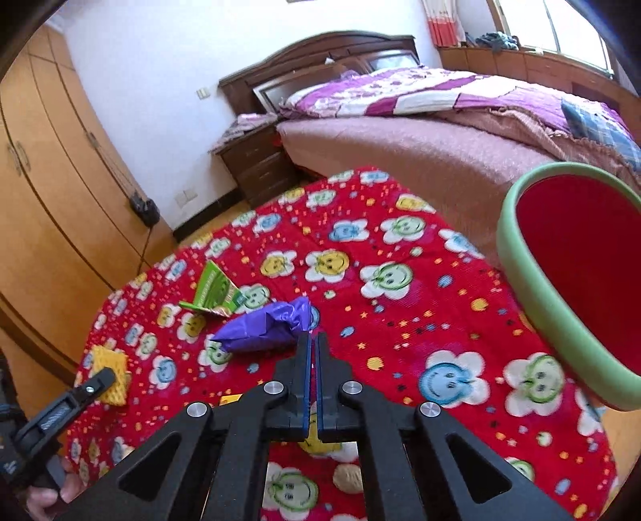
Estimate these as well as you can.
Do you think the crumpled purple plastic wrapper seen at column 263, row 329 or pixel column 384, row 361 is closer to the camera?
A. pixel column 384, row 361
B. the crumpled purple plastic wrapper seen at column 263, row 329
A.

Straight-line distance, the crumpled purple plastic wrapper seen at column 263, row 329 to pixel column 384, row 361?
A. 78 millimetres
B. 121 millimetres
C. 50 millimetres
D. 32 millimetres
A.

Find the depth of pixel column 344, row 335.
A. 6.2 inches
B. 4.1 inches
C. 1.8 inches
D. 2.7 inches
A.

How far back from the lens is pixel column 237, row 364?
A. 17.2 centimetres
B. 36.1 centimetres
A.

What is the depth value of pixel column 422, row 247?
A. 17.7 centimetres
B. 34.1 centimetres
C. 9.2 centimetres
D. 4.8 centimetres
A.

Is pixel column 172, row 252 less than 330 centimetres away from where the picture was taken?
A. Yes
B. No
A.

